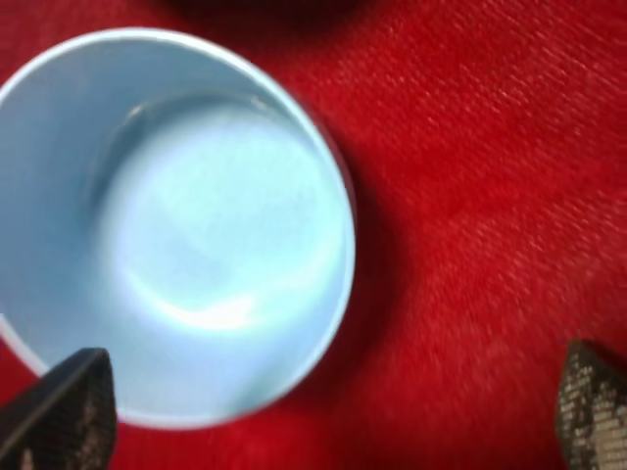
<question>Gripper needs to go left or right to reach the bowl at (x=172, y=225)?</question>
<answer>left</answer>
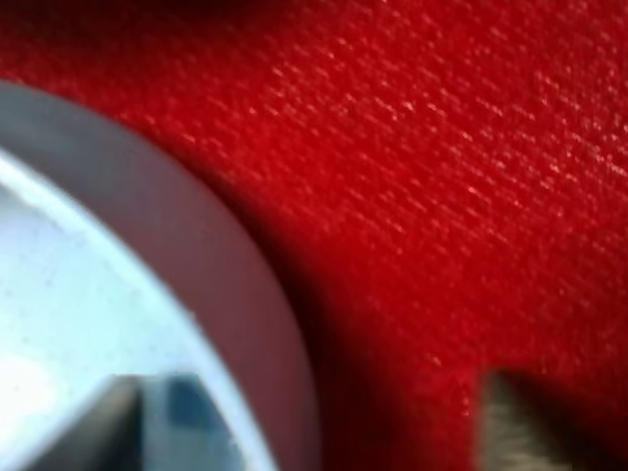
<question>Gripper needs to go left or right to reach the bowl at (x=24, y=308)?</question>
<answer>left</answer>
